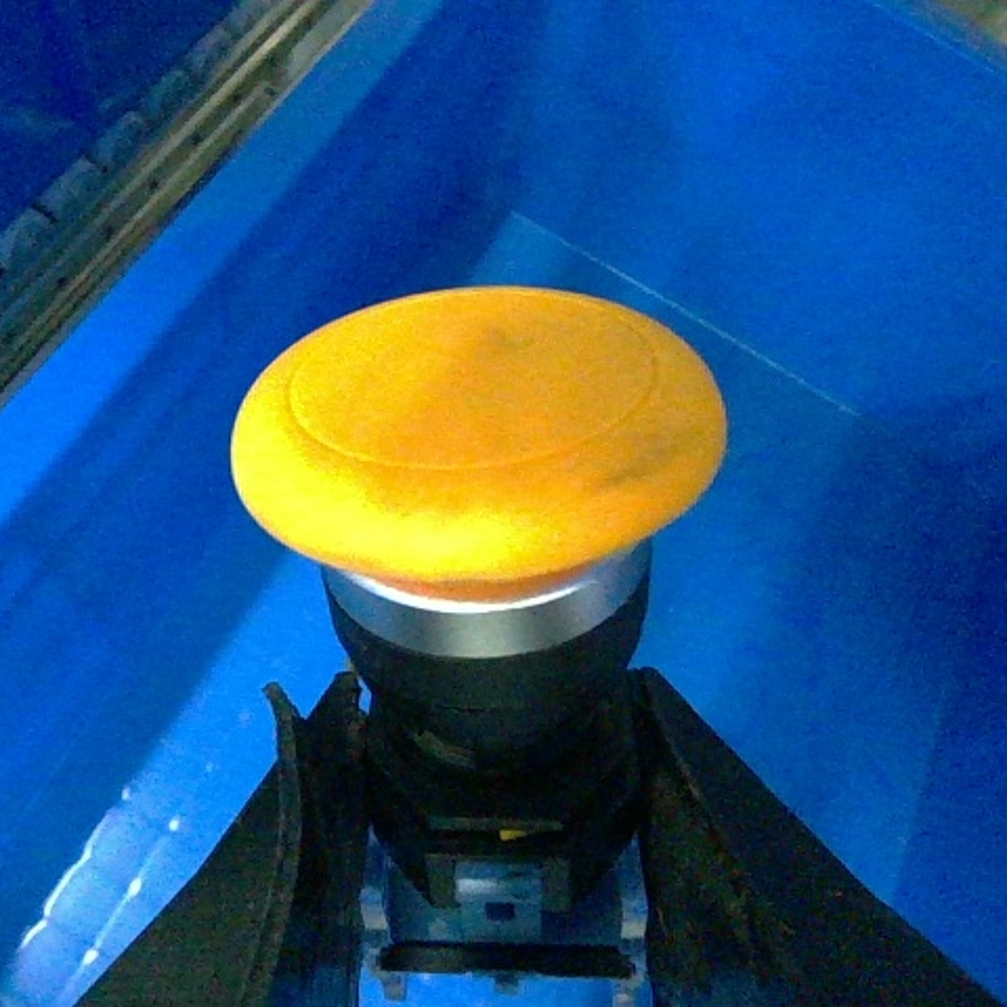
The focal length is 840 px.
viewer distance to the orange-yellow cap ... 0.065 metres
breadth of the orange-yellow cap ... 0.040 metres
